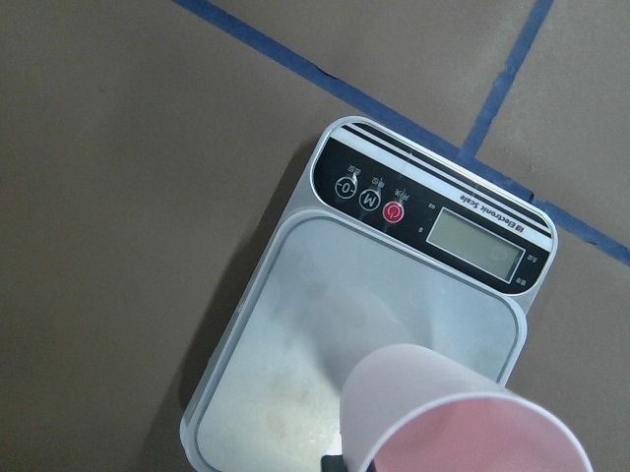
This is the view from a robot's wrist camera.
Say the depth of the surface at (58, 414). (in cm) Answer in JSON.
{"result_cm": 25.6}
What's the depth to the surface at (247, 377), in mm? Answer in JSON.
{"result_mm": 237}
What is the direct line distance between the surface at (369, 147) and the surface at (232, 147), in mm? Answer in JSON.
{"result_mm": 77}
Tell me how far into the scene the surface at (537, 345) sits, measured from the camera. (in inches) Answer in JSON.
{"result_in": 11.0}
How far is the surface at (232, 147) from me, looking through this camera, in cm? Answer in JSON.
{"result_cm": 25.9}
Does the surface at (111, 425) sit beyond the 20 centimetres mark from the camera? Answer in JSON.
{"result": true}
